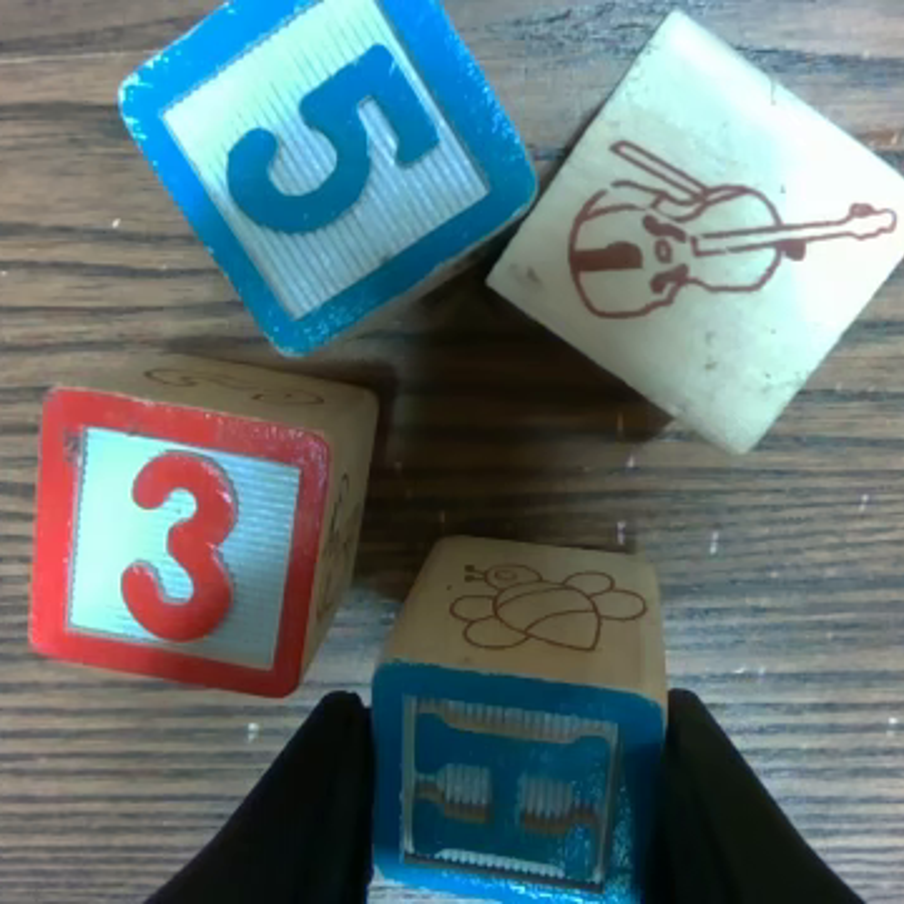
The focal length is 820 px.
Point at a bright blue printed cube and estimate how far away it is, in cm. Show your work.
Location: (320, 126)
Opposite edges: (196, 232), (469, 53)
Span in the image = √((469 - 196)² + (232 - 53)²) = 326 px
Actual span ≈ 3.0 cm
Depth = focal length · actual span / span in the image = 820 · 3.0 / 326 = 7.5 cm
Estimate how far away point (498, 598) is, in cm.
9.7
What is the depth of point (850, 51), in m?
0.099
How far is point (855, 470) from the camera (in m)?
0.110
